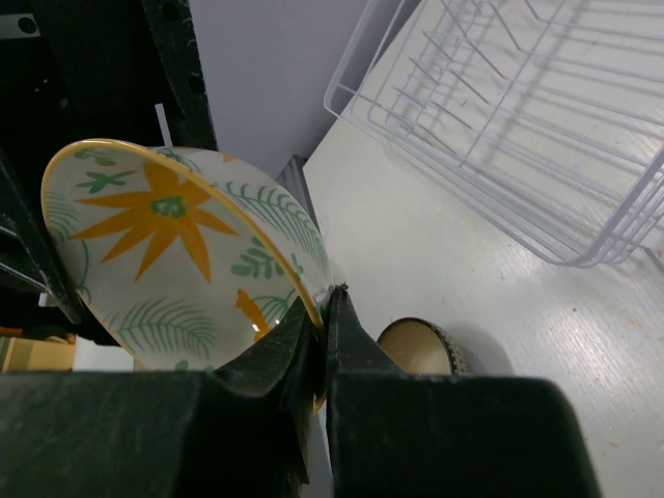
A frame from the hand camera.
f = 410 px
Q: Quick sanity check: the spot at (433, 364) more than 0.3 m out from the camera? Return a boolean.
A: True
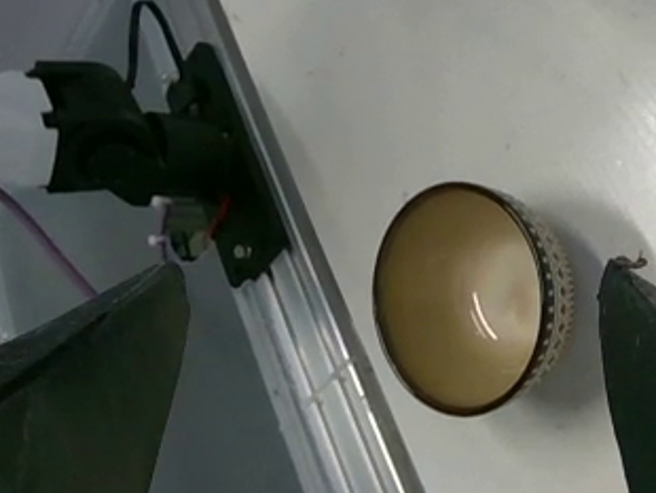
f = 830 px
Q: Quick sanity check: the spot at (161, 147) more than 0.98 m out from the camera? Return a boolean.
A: False
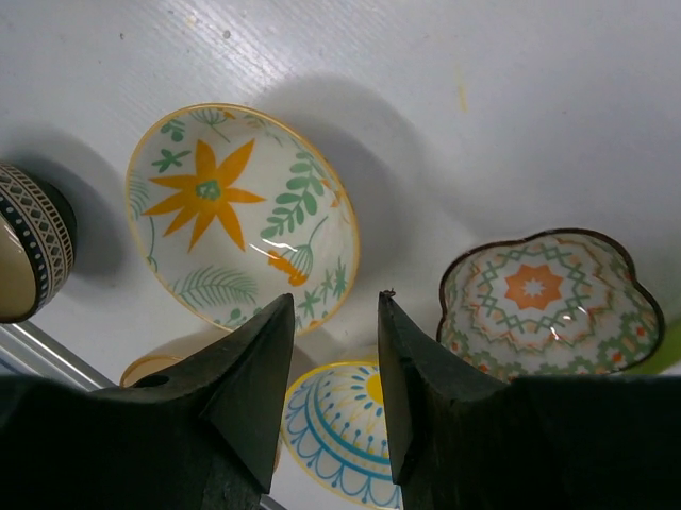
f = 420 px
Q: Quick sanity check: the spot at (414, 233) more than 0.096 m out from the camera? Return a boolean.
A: True
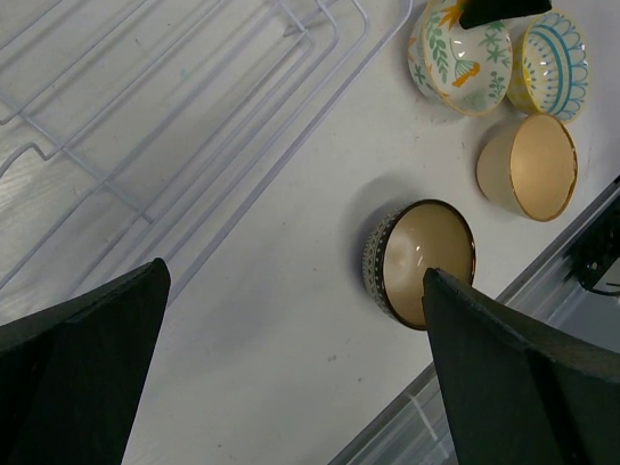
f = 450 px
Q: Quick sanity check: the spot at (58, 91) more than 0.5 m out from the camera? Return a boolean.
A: False
